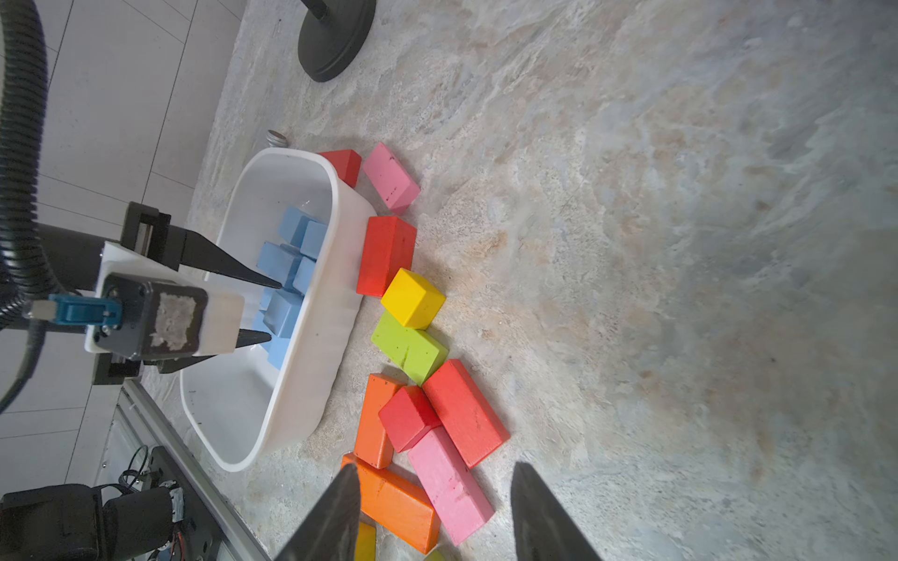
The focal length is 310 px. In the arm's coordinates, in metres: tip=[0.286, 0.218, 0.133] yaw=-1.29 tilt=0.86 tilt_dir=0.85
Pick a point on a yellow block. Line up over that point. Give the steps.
Yellow block: at (413, 300)
Going straight down, the gripper lands at: (541, 427)
Offset right in the image: about -0.075 m
Offset up in the image: about 0.076 m
Image right, in the arm's axes = (cos(yaw), sin(yaw)) = (cos(-1.29), sin(-1.29)) = (0.277, -0.961)
Image up, in the arm's axes = (-sin(yaw), cos(yaw)) = (0.961, 0.277)
Move = offset right * image right + offset up * image up = -0.075 * (0.277, -0.961) + 0.076 * (0.961, 0.277) = (0.052, 0.093) m
New position = tip + move = (0.286, 0.218) + (0.052, 0.093) = (0.338, 0.311) m
Length of the move = sqrt(0.052^2 + 0.093^2) = 0.107 m
Already lined up (within 0.02 m)? 0.107 >= 0.02, so no
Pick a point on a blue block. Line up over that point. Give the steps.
Blue block: at (285, 305)
Going straight down, the gripper lands at: (541, 427)
Offset right in the image: about -0.224 m
Offset up in the image: about 0.089 m
Image right, in the arm's axes = (cos(yaw), sin(yaw)) = (cos(-1.29), sin(-1.29)) = (0.277, -0.961)
Image up, in the arm's axes = (-sin(yaw), cos(yaw)) = (0.961, 0.277)
Move = offset right * image right + offset up * image up = -0.224 * (0.277, -0.961) + 0.089 * (0.961, 0.277) = (0.023, 0.240) m
New position = tip + move = (0.286, 0.218) + (0.023, 0.240) = (0.309, 0.458) m
Length of the move = sqrt(0.023^2 + 0.240^2) = 0.241 m
Already lined up (within 0.02 m)? 0.241 >= 0.02, so no
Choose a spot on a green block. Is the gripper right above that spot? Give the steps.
Green block: at (413, 349)
Going straight down, the gripper lands at: (541, 427)
Offset right in the image: about -0.086 m
Offset up in the image: about 0.046 m
Image right, in the arm's axes = (cos(yaw), sin(yaw)) = (cos(-1.29), sin(-1.29)) = (0.277, -0.961)
Image up, in the arm's axes = (-sin(yaw), cos(yaw)) = (0.961, 0.277)
Move = offset right * image right + offset up * image up = -0.086 * (0.277, -0.961) + 0.046 * (0.961, 0.277) = (0.020, 0.095) m
New position = tip + move = (0.286, 0.218) + (0.020, 0.095) = (0.306, 0.313) m
Length of the move = sqrt(0.020^2 + 0.095^2) = 0.097 m
Lined up (within 0.02 m)? 0.097 >= 0.02, so no
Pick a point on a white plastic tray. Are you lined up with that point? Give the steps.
White plastic tray: at (254, 410)
Going straight down, the gripper lands at: (541, 427)
Offset right in the image: about -0.276 m
Offset up in the image: about -0.005 m, after correcting for the viewing angle (in raw pixels, the point is above the landing spot)
Image right, in the arm's axes = (cos(yaw), sin(yaw)) = (cos(-1.29), sin(-1.29)) = (0.277, -0.961)
Image up, in the arm's axes = (-sin(yaw), cos(yaw)) = (0.961, 0.277)
Move = offset right * image right + offset up * image up = -0.276 * (0.277, -0.961) + (-0.005) * (0.961, 0.277) = (-0.081, 0.264) m
New position = tip + move = (0.286, 0.218) + (-0.081, 0.264) = (0.205, 0.482) m
Length of the move = sqrt((-0.081)^2 + 0.264^2) = 0.276 m
Lined up (within 0.02 m)? 0.276 >= 0.02, so no
